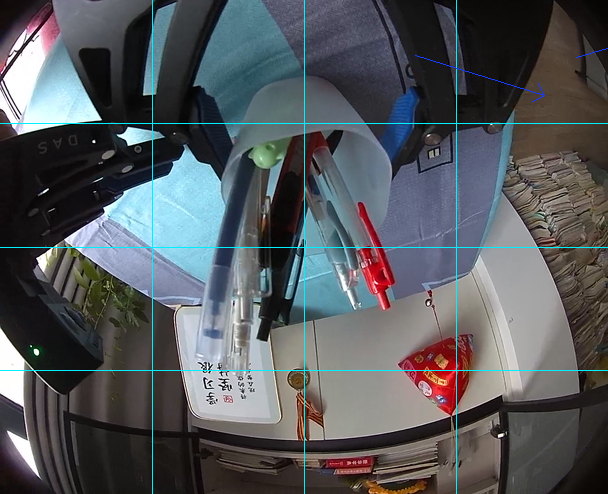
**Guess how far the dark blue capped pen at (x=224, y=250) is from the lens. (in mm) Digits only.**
76

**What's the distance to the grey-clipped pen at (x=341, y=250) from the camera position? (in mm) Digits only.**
92

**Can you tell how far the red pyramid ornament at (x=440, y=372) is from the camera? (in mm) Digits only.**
366

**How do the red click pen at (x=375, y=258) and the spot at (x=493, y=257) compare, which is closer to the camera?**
red click pen at (x=375, y=258)

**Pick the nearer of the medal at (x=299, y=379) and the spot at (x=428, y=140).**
spot at (x=428, y=140)

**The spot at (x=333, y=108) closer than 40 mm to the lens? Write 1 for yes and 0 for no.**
0

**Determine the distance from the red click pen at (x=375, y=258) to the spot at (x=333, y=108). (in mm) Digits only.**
65

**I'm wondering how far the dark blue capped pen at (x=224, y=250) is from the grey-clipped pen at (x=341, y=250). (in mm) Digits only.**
45

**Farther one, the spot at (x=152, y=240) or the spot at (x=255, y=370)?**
spot at (x=255, y=370)

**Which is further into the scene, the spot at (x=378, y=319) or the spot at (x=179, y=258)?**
spot at (x=378, y=319)

